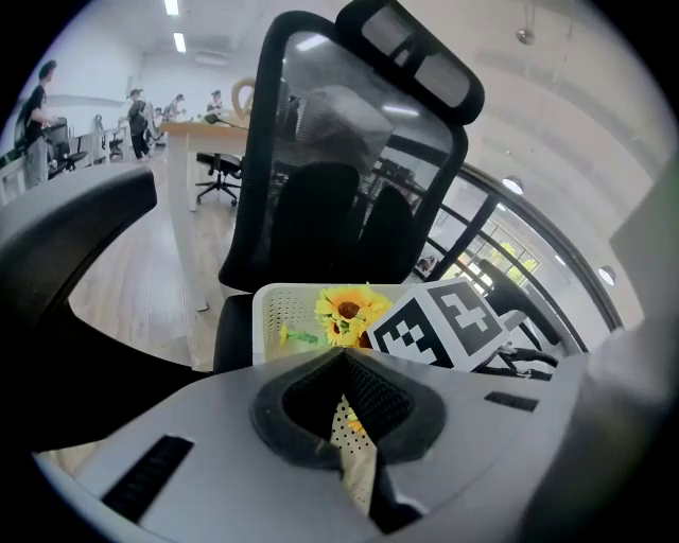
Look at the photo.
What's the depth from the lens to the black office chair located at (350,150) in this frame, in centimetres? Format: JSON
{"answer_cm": 24.0}

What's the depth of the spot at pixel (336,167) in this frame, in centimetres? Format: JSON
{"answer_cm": 24.7}

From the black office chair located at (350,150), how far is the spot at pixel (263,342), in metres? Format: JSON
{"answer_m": 0.308}

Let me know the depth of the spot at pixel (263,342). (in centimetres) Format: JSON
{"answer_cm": 14.1}

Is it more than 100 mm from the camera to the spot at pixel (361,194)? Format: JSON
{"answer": true}

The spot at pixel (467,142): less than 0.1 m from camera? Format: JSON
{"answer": false}

